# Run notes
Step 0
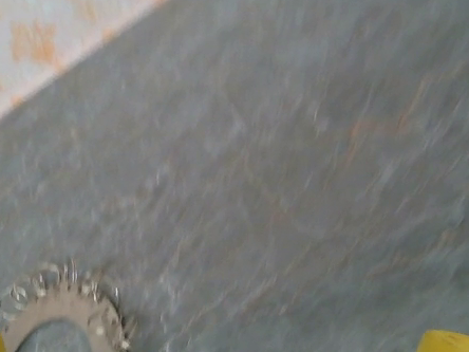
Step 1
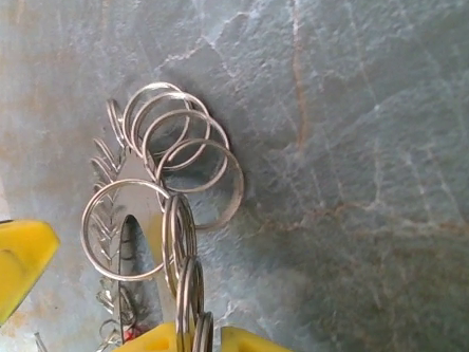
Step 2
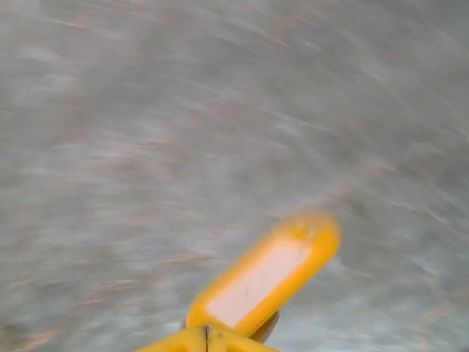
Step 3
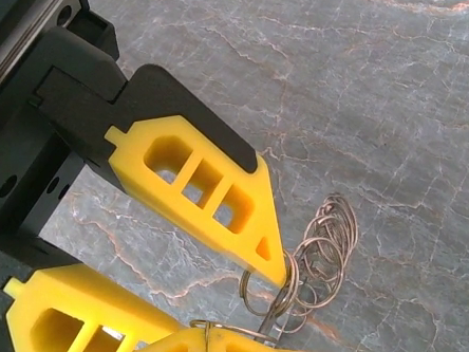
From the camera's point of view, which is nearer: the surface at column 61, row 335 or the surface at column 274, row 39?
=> surface at column 61, row 335
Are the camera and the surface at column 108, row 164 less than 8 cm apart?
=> No
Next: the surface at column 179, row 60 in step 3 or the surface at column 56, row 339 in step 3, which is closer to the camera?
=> surface at column 56, row 339 in step 3
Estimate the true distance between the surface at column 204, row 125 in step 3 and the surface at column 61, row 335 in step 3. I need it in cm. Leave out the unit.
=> 6.3
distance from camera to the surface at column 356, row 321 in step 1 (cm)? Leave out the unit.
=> 8.6
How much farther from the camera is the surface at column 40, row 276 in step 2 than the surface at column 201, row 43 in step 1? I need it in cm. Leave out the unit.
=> 10.8
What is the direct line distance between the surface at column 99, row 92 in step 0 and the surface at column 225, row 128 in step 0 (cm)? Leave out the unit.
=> 16.8
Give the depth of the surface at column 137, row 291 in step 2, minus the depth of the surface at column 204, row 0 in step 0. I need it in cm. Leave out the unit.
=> -20.5
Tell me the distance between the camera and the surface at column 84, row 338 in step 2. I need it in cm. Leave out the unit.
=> 20.8
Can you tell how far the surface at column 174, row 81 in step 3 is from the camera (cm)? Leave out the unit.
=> 10.4
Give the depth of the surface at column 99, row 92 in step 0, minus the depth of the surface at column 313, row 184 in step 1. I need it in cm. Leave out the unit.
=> 31.8
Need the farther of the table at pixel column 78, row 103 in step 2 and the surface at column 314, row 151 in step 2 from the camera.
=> table at pixel column 78, row 103 in step 2
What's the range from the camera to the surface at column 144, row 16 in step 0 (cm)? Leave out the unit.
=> 43.7
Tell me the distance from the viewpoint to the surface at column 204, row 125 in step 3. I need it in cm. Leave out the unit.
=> 10.7
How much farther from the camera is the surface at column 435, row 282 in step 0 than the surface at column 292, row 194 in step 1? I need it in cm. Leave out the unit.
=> 10.4
